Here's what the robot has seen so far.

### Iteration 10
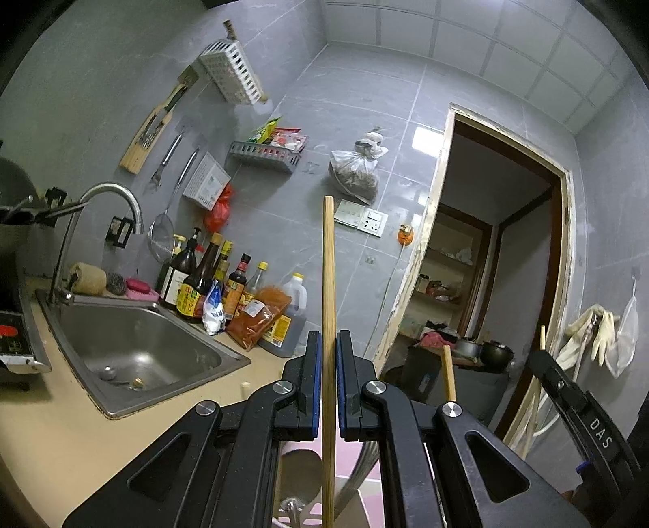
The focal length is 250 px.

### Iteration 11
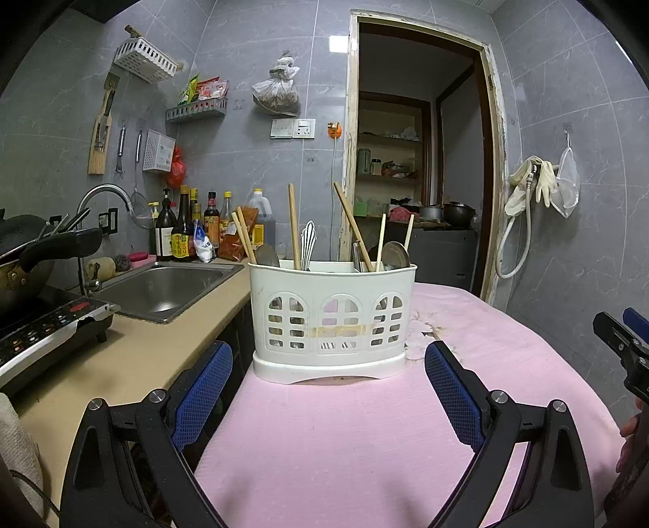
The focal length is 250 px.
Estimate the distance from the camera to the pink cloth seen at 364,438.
181 millimeters
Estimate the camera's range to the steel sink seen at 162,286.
696 millimeters
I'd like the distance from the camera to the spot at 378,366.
264 millimeters
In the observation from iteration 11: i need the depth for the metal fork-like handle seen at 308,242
300 millimeters
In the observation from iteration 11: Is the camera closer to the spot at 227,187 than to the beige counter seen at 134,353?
no
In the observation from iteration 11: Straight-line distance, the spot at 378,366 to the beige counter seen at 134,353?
318 millimeters
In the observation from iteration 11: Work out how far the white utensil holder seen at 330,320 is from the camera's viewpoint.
243 millimeters
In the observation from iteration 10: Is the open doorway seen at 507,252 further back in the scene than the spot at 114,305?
yes
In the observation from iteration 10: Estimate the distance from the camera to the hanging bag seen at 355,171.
752 millimeters
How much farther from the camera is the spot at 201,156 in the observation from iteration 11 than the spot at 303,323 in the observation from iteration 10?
131 millimeters
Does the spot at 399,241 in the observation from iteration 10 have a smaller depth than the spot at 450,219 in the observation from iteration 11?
yes
